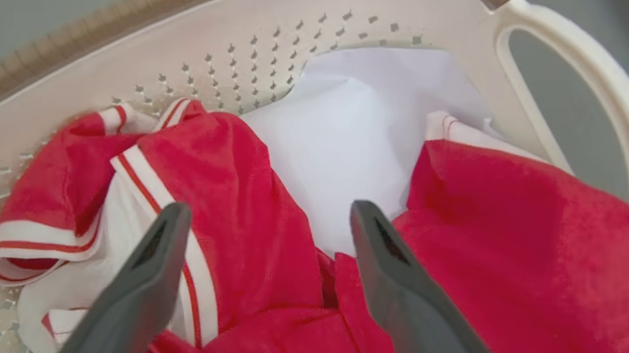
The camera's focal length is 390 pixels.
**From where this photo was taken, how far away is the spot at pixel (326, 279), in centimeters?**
22.0 cm

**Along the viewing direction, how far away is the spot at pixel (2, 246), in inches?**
6.3 in

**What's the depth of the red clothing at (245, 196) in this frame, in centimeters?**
20.3 cm

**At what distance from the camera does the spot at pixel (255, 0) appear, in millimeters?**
178 mm

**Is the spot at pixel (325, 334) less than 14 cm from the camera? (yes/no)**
no

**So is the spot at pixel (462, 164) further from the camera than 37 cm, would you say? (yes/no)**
no

